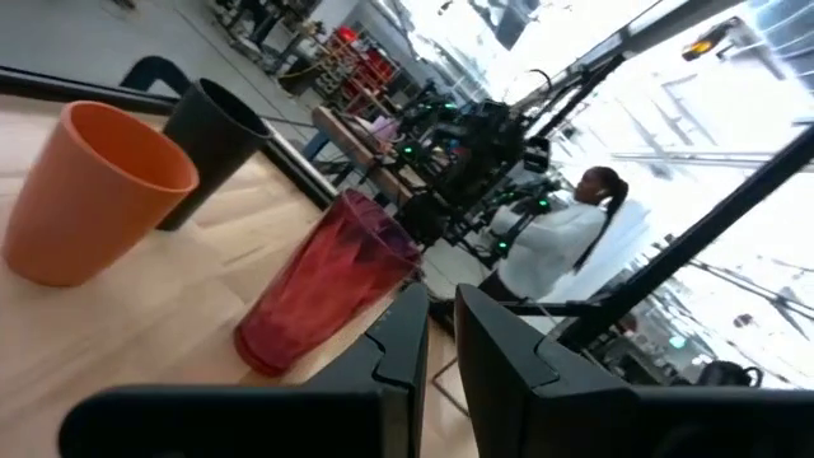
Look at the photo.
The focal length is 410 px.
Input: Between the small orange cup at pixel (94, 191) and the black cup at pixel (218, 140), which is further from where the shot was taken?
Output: When the black cup at pixel (218, 140) and the small orange cup at pixel (94, 191) are compared by camera distance, the farther is the black cup.
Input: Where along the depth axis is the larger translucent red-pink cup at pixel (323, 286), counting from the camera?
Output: From the viewpoint of this photo, the larger translucent red-pink cup at pixel (323, 286) is 30.9 centimetres away.
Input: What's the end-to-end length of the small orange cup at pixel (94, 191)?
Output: Based on the photo, the length of the small orange cup at pixel (94, 191) is estimated at 11.6 centimetres.
